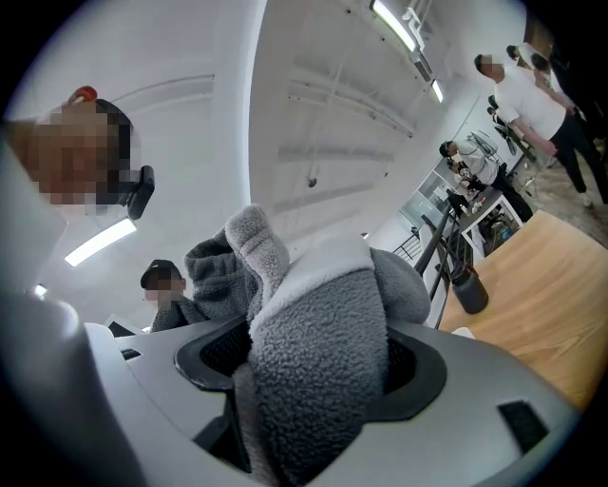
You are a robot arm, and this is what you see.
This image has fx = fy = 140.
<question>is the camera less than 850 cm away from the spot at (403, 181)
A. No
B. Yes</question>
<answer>B</answer>
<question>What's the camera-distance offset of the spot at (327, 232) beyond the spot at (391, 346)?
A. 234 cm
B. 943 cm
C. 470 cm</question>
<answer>C</answer>
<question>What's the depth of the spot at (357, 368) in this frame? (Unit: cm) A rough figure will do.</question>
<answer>5 cm.</answer>
